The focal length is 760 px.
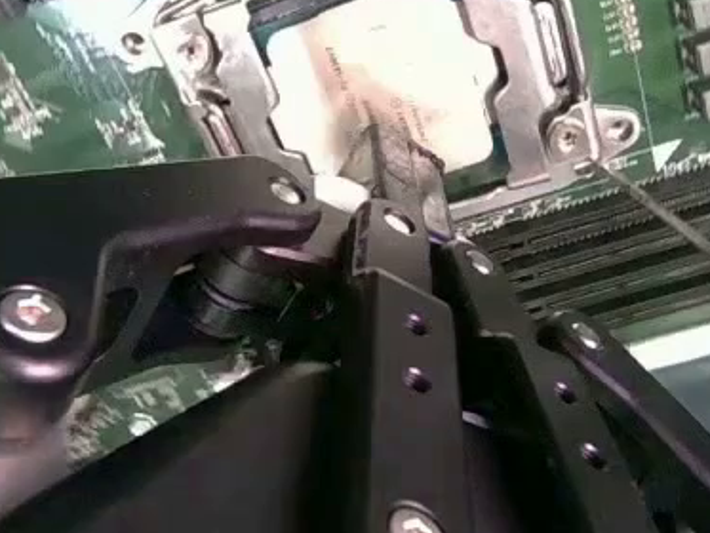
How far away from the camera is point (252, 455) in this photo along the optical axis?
7.6 centimetres

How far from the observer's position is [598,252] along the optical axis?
189 millimetres

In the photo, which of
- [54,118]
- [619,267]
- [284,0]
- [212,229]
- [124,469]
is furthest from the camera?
[619,267]

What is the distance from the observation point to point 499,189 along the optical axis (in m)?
0.18

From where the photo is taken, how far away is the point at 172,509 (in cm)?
6.6

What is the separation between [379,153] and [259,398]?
80 mm

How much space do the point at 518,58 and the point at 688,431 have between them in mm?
80

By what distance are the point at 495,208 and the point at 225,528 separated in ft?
0.42

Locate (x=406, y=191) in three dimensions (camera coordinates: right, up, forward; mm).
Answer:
(10, 14, 143)

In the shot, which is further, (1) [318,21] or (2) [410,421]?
(1) [318,21]

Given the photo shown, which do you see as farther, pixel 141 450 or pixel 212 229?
pixel 212 229

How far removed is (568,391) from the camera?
0.10 m

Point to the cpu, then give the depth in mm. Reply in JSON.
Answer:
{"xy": [387, 75], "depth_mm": 157}

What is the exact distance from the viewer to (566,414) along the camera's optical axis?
9.5 centimetres

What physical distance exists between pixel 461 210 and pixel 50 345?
126mm

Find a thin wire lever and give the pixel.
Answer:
[703,242]

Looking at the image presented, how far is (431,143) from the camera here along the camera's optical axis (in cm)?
16.7

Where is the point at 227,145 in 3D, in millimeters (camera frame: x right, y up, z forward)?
(-29, 27, 169)

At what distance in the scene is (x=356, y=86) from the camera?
0.16 metres
